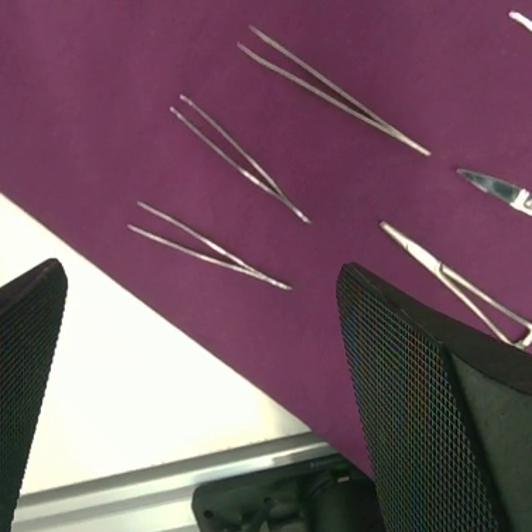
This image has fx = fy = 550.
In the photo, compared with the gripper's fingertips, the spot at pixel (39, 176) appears higher.
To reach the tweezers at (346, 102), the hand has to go right.
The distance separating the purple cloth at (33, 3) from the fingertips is 21.7 cm.
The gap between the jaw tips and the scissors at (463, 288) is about 22.9 cm.
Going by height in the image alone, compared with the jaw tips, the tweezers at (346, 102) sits higher.
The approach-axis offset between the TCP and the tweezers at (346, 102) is 15.4 cm.
